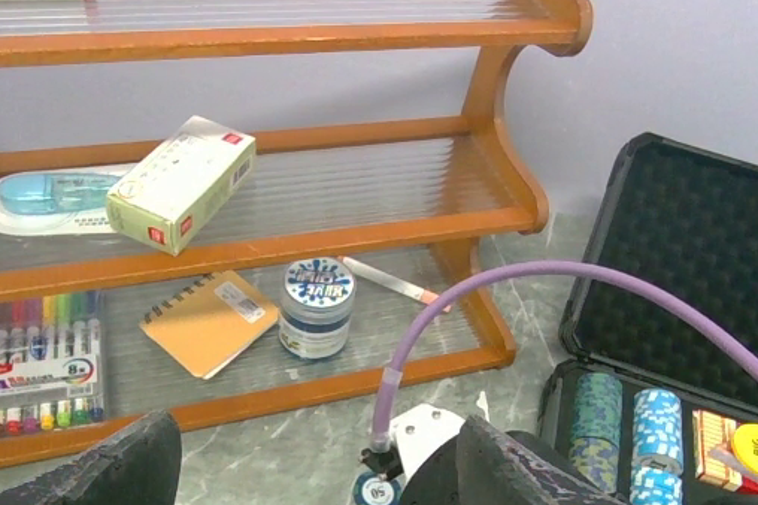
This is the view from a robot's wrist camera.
Left of the end effector or right of it, where's the cream carton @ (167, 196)? Answer: It's left for the cream carton.
tcp to the cream carton along the approach axis, how far Answer: Estimated 26.9 cm.
